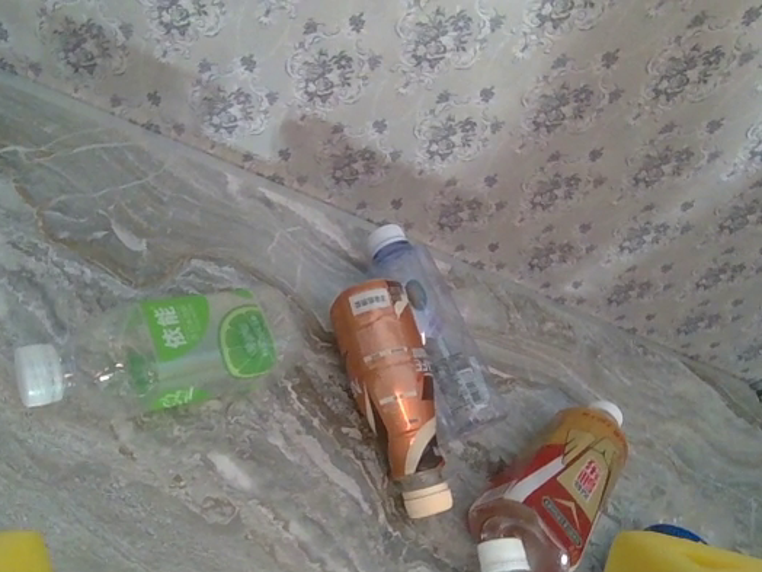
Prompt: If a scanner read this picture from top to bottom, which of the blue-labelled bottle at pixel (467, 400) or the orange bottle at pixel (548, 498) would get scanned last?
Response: The orange bottle.

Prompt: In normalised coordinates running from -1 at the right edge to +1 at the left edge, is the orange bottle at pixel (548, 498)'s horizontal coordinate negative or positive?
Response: Negative.

